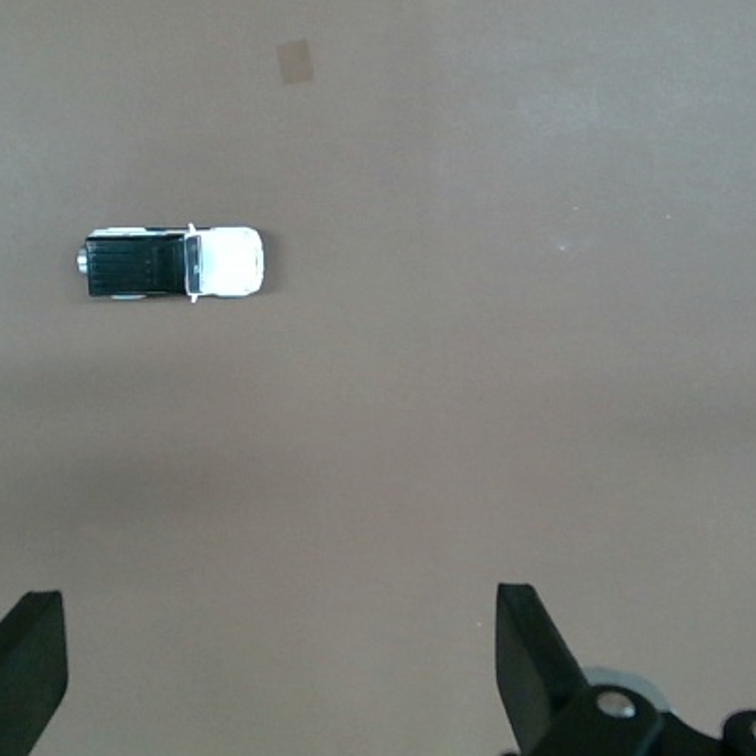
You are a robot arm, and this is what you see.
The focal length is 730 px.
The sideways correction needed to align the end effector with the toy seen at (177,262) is 0.100 meters to the left.
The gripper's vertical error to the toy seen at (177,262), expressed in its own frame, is 0.076 meters up.
